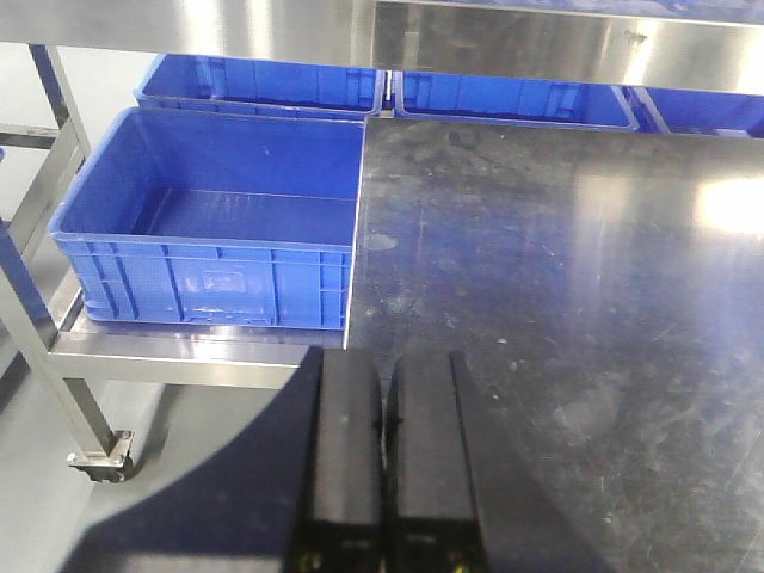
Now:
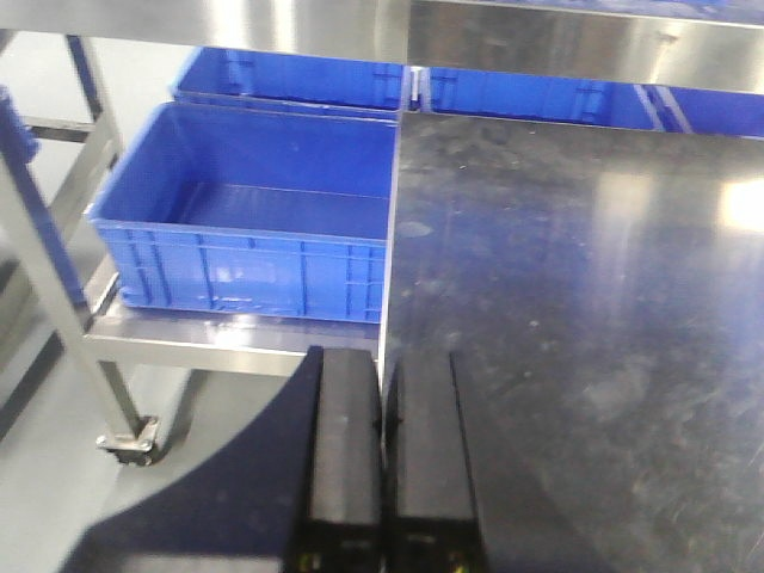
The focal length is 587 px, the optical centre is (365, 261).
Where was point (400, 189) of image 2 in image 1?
[364, 199]
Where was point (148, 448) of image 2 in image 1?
[121, 464]
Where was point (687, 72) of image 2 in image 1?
[658, 71]
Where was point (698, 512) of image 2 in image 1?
[675, 543]
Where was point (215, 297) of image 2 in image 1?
[184, 309]
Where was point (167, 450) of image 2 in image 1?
[141, 465]
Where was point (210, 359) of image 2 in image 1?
[183, 373]
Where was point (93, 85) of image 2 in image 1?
[58, 90]
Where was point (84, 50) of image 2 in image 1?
[49, 55]
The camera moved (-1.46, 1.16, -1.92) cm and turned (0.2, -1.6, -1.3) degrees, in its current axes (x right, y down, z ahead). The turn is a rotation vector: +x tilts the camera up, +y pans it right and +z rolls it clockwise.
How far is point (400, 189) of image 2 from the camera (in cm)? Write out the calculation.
In image 1: (364, 199)
Lens distortion: small
Without the rotation = (364, 199) rotated by (-0.2, 1.6, 1.3) degrees = (382, 201)
Disparity in x = 382 - 400 = -18 px
Pixels from centre = 382 - 365 = 17 px
Depth = (focal length × move right - pixels from centre × move ahead) / disparity = (587 × (-1.46) - 17 × (-1.92)) / (-18) = (-857.02 - (-32.64)) / (-18) = -824.38 / (-18) = 45.8 cm
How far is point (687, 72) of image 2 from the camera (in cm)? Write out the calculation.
In image 1: (658, 71)
Lens distortion: small
Without the rotation = (658, 71) rotated by (-0.2, 1.6, 1.3) degrees = (683, 77)
Disparity in y = 77 - 72 = 5 px, too small to triangulate
Estimated depth ≈ 50.9 cm
